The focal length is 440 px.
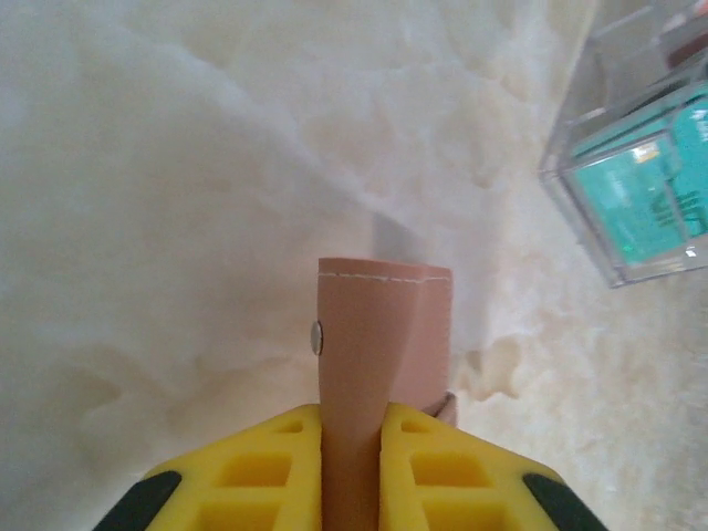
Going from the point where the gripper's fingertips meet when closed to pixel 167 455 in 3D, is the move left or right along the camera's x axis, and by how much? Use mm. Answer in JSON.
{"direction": "left", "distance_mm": 42}

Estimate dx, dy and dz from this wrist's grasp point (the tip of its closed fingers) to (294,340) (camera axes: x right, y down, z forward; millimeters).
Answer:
(-15, -15, 26)

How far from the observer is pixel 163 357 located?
0.322ft

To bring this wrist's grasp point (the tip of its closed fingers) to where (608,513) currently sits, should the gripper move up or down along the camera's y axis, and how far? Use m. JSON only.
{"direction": "down", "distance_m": 0.117}

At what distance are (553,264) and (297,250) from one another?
0.145 m

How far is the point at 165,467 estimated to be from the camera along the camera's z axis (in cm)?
6.5

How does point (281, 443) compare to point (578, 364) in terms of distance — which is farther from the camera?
point (578, 364)

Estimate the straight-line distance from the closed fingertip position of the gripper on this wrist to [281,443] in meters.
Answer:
0.024

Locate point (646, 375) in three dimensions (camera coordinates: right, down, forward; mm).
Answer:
(208, 74, 299)

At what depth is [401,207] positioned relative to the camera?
0.143 m

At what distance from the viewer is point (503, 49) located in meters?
0.176

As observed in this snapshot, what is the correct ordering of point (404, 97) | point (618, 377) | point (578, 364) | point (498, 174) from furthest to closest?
point (618, 377) > point (578, 364) > point (498, 174) > point (404, 97)

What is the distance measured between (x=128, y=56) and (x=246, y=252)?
0.049 metres

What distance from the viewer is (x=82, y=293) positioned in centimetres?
8.8

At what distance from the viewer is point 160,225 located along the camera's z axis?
0.318 feet

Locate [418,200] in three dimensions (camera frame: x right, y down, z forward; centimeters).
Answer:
(2.5, -2.3, 14.8)

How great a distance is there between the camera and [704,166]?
0.196 m

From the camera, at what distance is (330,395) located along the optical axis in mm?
79

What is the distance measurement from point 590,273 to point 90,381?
0.238 meters

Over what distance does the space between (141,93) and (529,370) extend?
0.186 meters

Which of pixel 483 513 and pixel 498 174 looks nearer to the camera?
pixel 483 513

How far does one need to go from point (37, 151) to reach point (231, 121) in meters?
0.041

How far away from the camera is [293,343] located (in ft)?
0.393

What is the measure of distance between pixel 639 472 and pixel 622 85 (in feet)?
0.850

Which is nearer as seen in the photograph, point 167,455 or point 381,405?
point 381,405

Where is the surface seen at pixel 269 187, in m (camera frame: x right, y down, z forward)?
(-0.020, -0.021, 0.113)

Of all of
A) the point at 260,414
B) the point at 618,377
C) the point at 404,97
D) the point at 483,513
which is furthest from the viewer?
the point at 618,377
